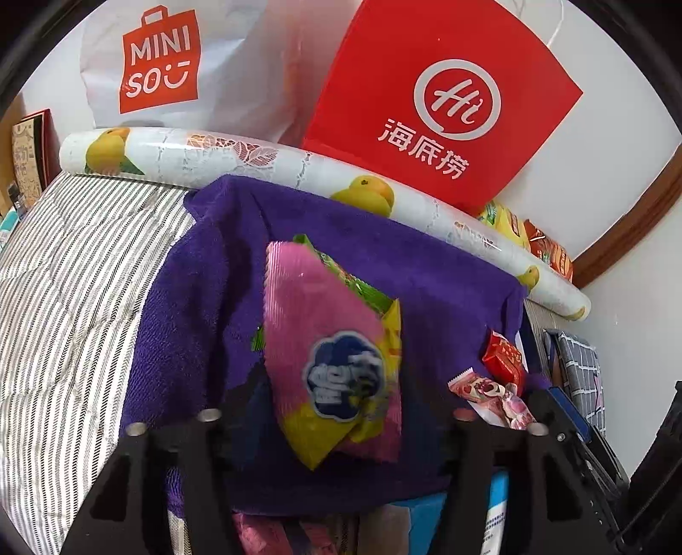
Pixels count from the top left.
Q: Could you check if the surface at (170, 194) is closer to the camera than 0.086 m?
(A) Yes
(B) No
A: (B)
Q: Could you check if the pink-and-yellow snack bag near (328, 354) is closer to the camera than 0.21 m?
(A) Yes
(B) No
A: (A)
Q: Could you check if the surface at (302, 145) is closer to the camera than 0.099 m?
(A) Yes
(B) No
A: (B)
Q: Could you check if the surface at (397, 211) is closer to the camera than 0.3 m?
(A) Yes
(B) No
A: (A)
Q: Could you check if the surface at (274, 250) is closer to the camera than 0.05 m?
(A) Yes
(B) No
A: (B)
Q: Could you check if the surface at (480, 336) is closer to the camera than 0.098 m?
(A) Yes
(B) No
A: (B)
